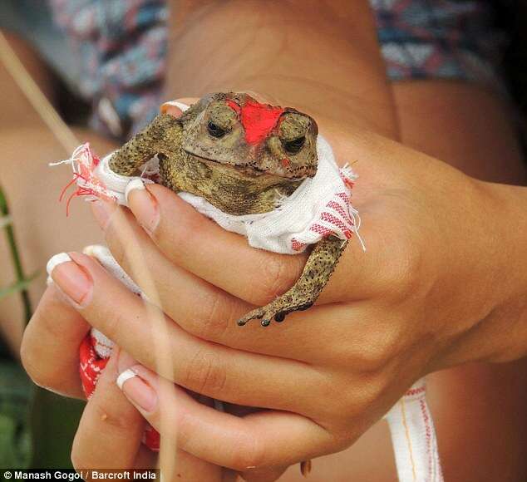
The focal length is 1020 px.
### How far from the camera would you say the white cloth wrap located at x=287, y=238 is? A rough figure will do.
About 25 cm

### Please determine how far apart the white cloth wrap located at x=287, y=238 and point x=189, y=290 are. A rough figure will do.
About 3 cm

### Give me the range from the camera to point x=397, y=316. A rough figure will do.
About 27 cm

